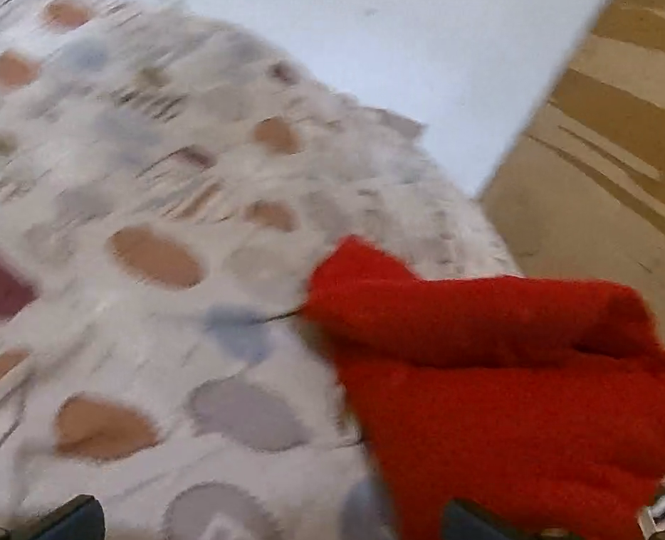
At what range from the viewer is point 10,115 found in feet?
1.260

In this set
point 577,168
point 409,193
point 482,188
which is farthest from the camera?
point 482,188

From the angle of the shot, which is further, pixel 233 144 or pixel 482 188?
pixel 482 188

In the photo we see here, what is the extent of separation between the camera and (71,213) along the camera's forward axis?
31.4 cm

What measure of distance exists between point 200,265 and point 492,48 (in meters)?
1.470

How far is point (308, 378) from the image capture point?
306 mm

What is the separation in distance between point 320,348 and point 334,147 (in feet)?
1.264

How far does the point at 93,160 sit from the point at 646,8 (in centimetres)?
157.6

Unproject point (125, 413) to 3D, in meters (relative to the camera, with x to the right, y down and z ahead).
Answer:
(-0.092, 0.062, 0.215)

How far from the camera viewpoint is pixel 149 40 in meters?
0.571

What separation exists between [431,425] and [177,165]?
12.87 inches

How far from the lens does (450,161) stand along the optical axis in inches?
65.15

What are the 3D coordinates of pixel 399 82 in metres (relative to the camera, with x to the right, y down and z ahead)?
(0.207, -0.571, 1.517)

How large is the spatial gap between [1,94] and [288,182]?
0.296 meters

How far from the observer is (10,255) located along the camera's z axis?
249 mm

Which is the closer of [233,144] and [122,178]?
[122,178]

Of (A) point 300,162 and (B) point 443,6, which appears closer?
(A) point 300,162

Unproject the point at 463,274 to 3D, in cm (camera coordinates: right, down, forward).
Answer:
(16.0, 0.2, 63.8)

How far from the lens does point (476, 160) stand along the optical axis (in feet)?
5.456

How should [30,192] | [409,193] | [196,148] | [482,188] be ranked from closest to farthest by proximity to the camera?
[30,192]
[196,148]
[409,193]
[482,188]

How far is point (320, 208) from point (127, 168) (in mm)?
197

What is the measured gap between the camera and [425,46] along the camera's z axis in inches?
58.09

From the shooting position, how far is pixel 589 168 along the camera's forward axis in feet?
4.200
